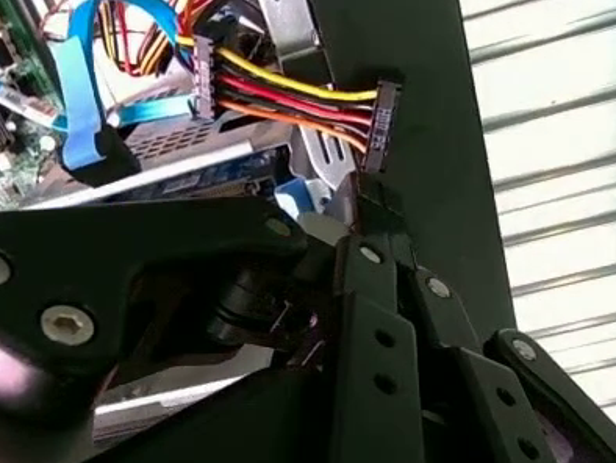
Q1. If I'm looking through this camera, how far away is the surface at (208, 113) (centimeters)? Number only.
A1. 16.8

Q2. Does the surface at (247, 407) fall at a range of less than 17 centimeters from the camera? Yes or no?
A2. yes

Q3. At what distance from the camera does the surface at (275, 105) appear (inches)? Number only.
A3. 6.5

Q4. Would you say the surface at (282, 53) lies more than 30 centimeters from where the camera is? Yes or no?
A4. no

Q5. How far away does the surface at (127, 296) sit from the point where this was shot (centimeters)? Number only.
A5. 8.2

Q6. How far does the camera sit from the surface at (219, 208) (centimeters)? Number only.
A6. 11.1

